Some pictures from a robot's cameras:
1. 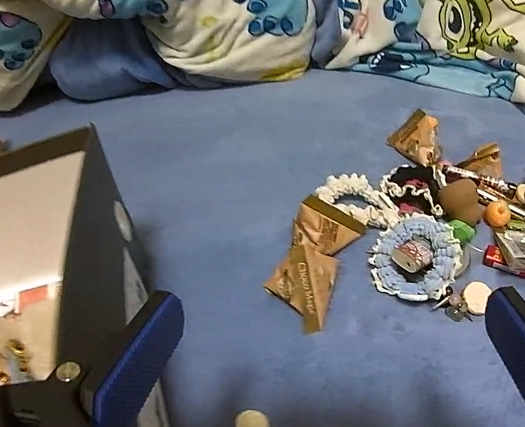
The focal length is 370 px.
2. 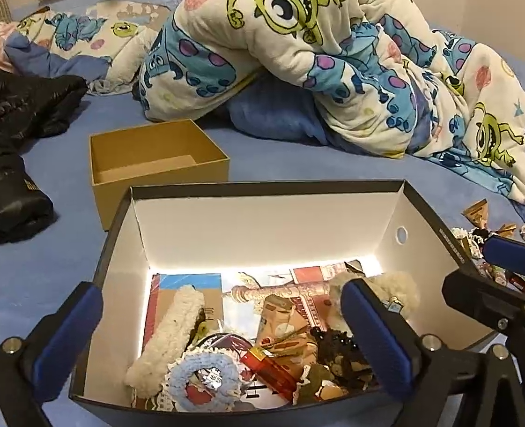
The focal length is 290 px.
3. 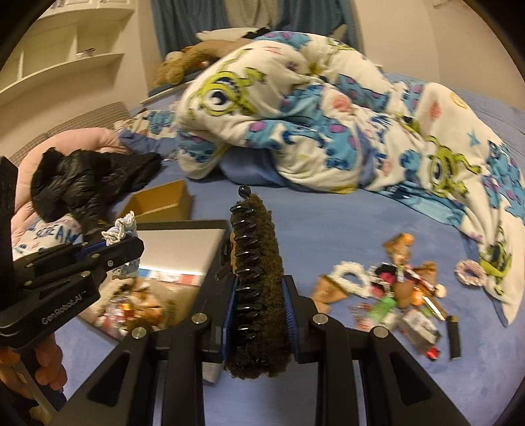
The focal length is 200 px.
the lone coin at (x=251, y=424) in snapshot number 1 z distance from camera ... 18.1 cm
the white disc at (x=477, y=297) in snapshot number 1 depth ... 22.0 cm
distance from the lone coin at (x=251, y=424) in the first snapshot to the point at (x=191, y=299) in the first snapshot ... 10.4 cm
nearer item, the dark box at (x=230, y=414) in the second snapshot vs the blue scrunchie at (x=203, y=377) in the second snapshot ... the dark box
